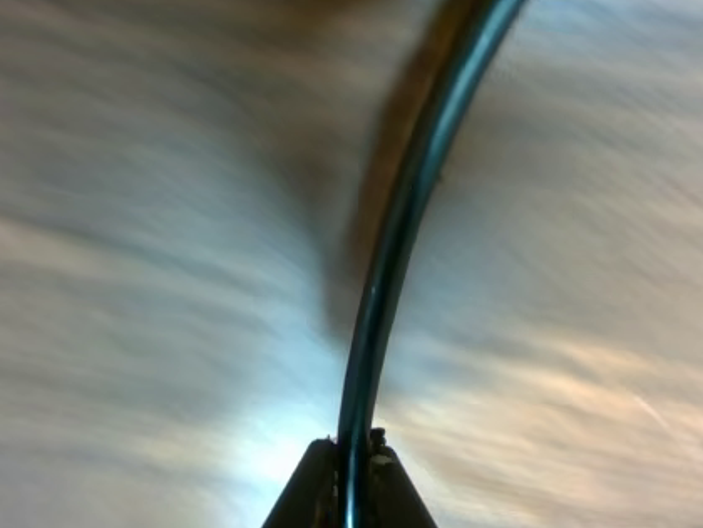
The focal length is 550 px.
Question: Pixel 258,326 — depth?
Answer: 101 mm

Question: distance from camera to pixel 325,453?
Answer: 86 mm

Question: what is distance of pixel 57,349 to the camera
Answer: 108 mm

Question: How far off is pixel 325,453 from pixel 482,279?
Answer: 38 mm

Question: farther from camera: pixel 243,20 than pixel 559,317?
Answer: Nope

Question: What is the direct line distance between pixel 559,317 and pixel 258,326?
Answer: 55 mm

